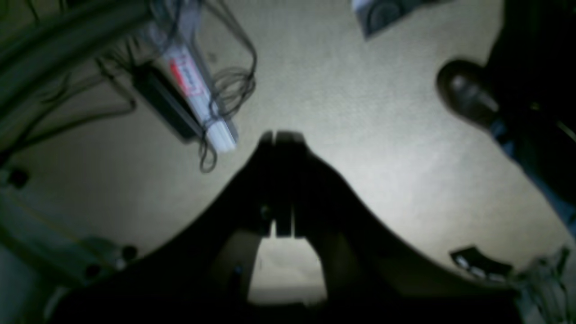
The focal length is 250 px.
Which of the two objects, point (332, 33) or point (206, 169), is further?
point (206, 169)

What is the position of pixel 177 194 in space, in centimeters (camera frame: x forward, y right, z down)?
(99.7, -45.1, 12.9)

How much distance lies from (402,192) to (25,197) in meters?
1.542

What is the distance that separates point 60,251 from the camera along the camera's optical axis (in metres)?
1.211

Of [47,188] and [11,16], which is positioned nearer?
[11,16]

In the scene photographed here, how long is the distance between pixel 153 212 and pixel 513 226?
167.4 cm

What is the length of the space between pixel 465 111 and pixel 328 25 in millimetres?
489

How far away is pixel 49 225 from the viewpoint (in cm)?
109.3

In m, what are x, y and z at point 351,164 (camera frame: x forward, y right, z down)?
(0.919, 0.233, 0.006)

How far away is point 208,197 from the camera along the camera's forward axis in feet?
3.314

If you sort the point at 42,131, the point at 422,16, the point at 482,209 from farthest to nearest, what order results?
the point at 482,209 > the point at 42,131 > the point at 422,16

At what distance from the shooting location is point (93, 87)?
0.736 m

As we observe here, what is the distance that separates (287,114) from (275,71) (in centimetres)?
13.8

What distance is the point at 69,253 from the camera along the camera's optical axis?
1.225m

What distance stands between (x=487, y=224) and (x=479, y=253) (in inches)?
9.92

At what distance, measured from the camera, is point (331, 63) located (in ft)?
2.291

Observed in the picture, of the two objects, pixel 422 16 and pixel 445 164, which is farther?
pixel 445 164

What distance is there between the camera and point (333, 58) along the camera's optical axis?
69.0 centimetres

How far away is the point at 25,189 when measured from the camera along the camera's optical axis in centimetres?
96.5

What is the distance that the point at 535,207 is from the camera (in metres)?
1.099

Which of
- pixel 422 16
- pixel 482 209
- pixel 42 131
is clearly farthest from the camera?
pixel 482 209

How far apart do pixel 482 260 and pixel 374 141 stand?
1.104 m

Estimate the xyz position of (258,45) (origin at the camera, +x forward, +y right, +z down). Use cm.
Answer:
(66.8, -8.2, -31.8)
